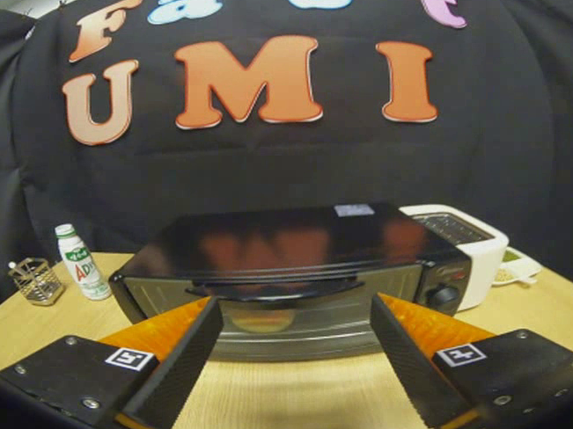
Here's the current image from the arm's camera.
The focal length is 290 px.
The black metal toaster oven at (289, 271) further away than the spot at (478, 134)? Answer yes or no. no
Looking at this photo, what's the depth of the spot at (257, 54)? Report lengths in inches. About 25.2 in.
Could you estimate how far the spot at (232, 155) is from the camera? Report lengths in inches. Looks like 29.2 in.
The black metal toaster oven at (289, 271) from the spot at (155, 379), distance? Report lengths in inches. Estimated: 7.0 in.
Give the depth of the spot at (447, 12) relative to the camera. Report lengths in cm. That's 54.0 cm.
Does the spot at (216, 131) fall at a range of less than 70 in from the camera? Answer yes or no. yes
